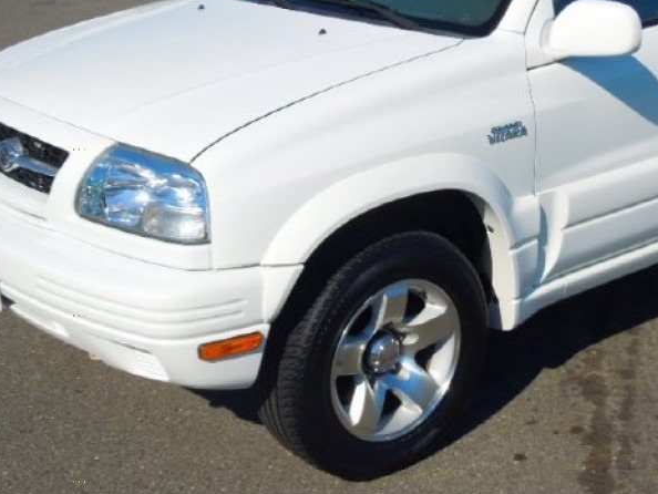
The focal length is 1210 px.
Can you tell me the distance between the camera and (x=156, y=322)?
129 inches

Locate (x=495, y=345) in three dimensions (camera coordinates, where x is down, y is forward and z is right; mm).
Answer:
(383, 4732, 651)

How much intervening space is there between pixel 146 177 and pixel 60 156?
0.37 metres

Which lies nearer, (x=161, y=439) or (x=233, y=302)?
(x=233, y=302)

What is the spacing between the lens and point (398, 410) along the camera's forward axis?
3865 millimetres

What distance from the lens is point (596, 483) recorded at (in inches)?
148

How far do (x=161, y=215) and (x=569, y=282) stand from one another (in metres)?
1.52

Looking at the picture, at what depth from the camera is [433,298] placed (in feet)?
12.3

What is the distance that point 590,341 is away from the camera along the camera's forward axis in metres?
4.76

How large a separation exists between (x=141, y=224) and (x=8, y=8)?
9.30m

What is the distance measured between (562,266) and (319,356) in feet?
3.32

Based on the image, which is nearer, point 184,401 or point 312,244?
point 312,244

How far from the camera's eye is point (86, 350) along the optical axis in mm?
3550

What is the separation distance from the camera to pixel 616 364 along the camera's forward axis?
4546 mm

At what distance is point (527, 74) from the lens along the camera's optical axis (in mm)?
3824

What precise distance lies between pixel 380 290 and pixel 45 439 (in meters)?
1.25

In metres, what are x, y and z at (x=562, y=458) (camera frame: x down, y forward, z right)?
(0.68, 3.91, 0.75)

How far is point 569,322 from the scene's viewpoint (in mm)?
4947

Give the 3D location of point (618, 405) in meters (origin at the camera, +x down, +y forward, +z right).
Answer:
(0.56, 4.24, 1.02)

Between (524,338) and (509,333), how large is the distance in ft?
0.23
